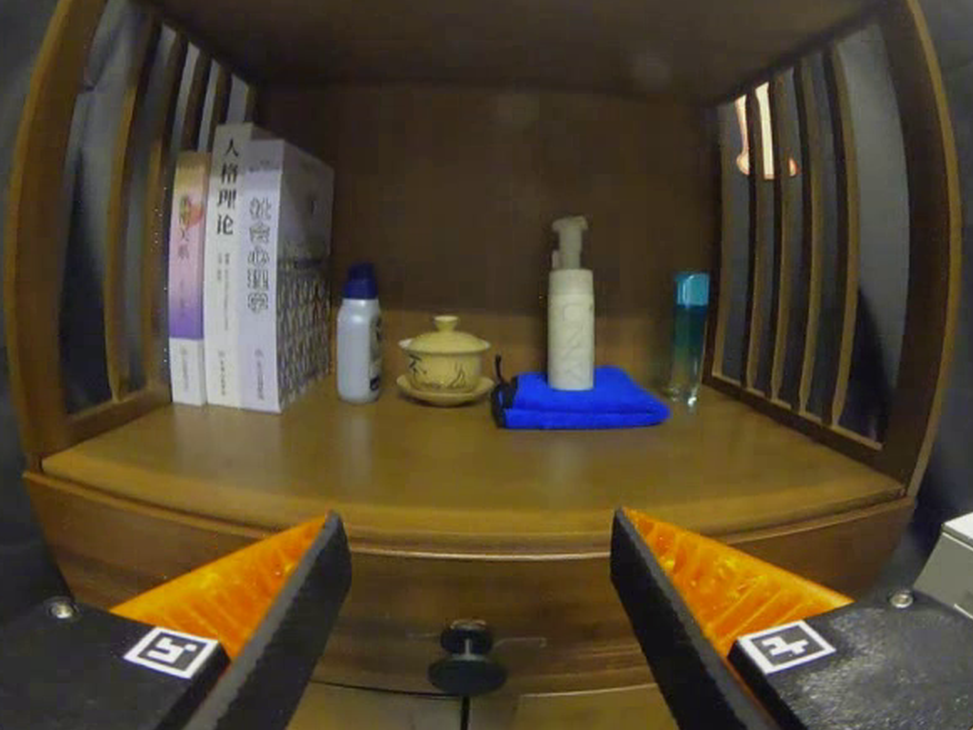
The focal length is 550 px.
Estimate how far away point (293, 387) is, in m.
0.455
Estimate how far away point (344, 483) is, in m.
0.301
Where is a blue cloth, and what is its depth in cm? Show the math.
Pixel: (536, 407)
Endpoints: (496, 401), (651, 395)
Span in the image = √((651 − 496)² + (401 − 395)²) = 155 px
Actual span ≈ 12.9 cm
Depth = focal length × actual span / span in the image = 550 × 12.9 / 155 = 45.8 cm
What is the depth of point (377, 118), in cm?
56.9
